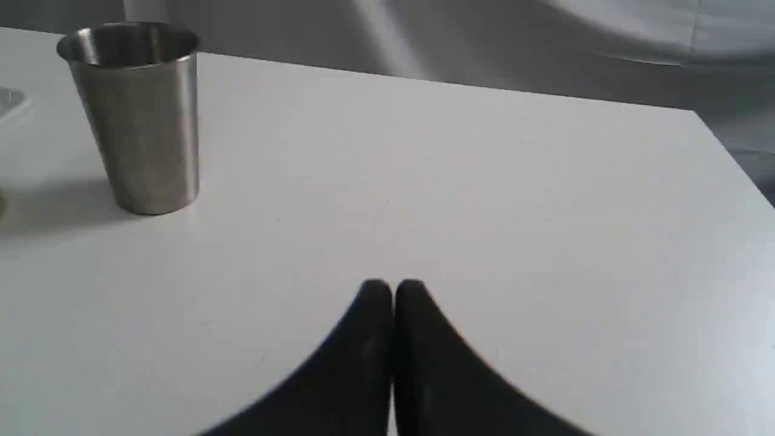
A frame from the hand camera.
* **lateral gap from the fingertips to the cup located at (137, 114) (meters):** left by 0.163
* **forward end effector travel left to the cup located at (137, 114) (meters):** 0.239
